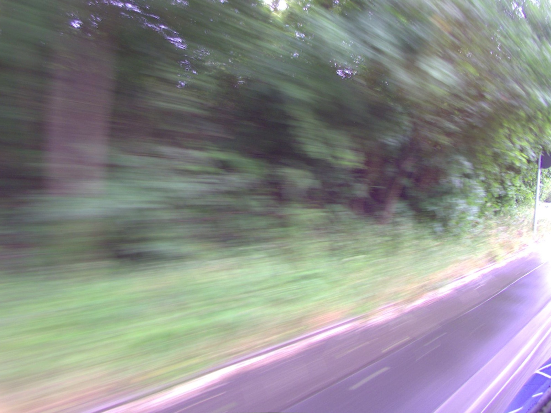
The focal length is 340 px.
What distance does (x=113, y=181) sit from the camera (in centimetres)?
362

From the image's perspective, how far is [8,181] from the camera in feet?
15.7

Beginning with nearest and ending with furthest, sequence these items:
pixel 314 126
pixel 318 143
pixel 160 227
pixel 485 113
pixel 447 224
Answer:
pixel 160 227
pixel 314 126
pixel 318 143
pixel 485 113
pixel 447 224

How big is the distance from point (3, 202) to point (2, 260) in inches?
44.0

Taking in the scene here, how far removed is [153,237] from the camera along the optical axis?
3.99 m

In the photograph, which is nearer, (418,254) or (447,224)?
(418,254)

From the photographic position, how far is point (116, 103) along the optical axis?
366cm

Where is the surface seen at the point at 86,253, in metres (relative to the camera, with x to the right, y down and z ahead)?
(-2.27, 0.54, 4.11)

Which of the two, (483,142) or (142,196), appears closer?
(142,196)

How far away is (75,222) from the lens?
3251mm

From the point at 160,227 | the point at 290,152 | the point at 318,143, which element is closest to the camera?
the point at 160,227

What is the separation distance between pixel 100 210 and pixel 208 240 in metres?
2.56

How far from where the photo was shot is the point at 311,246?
17.5 ft

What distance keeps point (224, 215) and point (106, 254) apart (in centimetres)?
240

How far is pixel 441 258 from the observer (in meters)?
6.41

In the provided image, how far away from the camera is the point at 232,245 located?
18.3 feet

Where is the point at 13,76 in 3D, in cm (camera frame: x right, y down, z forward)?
(-228, -109, 294)

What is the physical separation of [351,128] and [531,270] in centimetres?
480

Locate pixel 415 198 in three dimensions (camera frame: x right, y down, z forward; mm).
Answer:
(3808, -216, 9369)

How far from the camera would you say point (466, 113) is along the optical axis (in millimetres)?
8314

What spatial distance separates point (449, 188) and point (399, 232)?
272 centimetres

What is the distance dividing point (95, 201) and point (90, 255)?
3.39 feet

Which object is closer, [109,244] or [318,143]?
[109,244]
